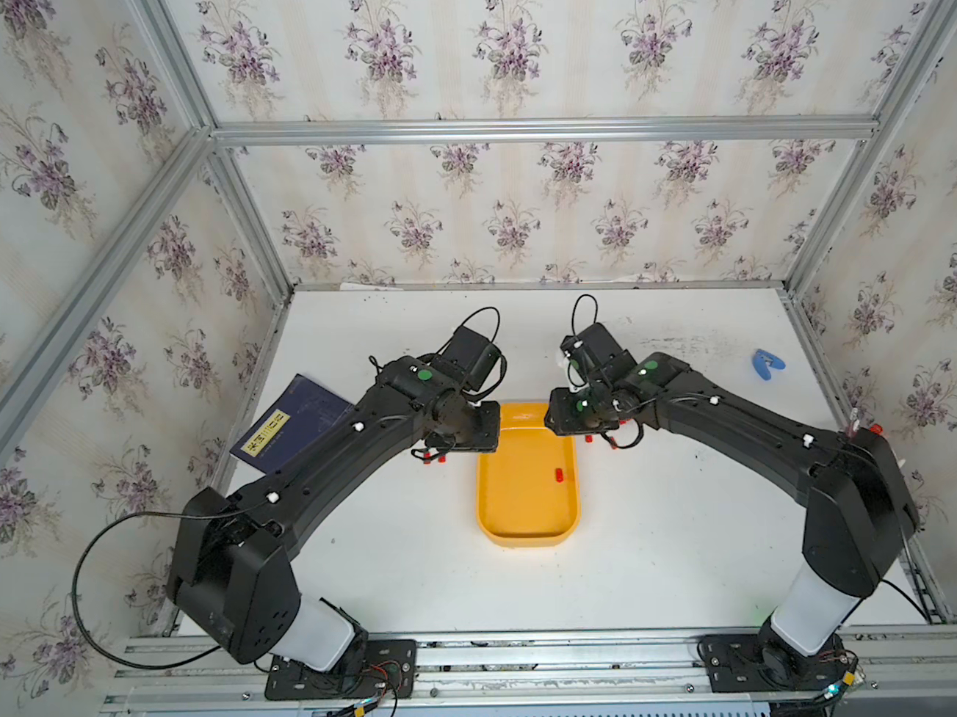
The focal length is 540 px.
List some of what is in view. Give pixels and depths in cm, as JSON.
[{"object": "blue plastic clip", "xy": [764, 361], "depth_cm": 108.3}, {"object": "aluminium mounting rail", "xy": [909, 665], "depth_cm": 76.5}]
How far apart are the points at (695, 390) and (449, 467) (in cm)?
50.5
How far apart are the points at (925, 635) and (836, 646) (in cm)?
14.9
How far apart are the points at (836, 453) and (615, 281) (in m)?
0.827
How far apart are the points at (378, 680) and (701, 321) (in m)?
0.900
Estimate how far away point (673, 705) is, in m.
0.725
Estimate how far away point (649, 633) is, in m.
0.784
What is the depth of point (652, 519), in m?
0.894
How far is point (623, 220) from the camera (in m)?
1.156
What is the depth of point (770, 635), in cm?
66.3
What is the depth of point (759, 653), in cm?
73.7
